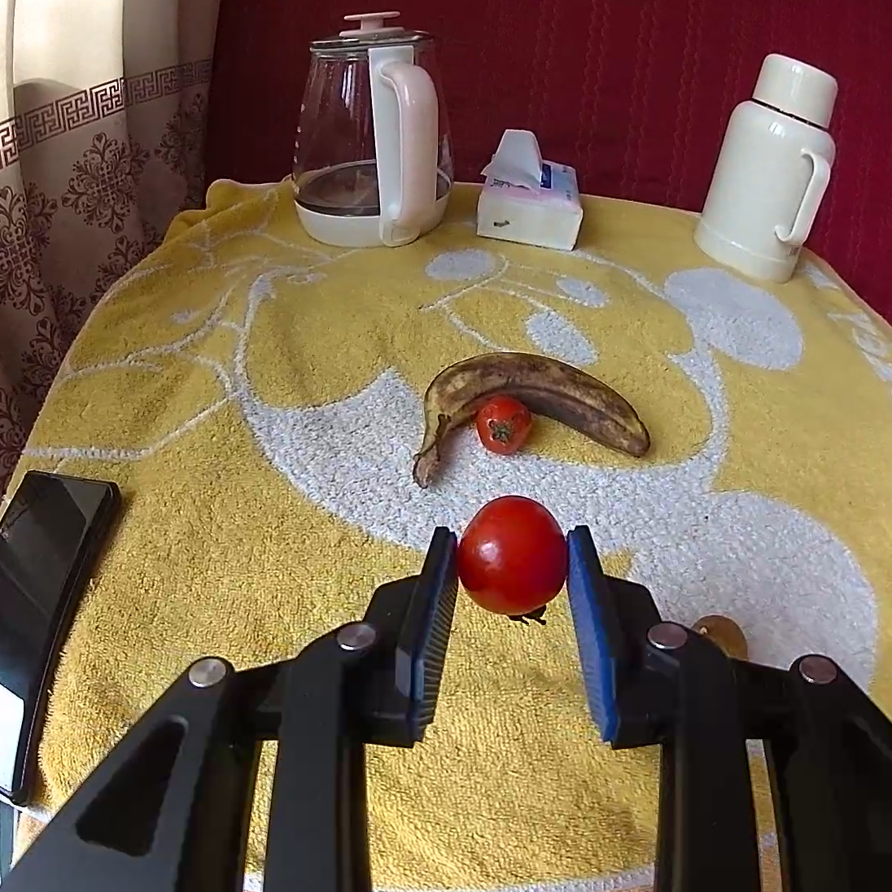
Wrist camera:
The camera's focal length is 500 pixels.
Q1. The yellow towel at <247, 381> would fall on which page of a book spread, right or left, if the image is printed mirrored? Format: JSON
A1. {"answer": "right"}

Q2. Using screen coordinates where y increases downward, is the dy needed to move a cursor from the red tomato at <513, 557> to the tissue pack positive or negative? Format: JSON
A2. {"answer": "negative"}

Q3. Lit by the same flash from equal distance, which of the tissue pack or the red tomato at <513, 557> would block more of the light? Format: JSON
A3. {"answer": "the tissue pack"}

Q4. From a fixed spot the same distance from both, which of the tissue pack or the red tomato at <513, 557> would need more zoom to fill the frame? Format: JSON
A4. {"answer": "the red tomato"}

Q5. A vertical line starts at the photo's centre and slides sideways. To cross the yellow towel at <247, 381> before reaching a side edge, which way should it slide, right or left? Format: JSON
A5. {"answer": "left"}

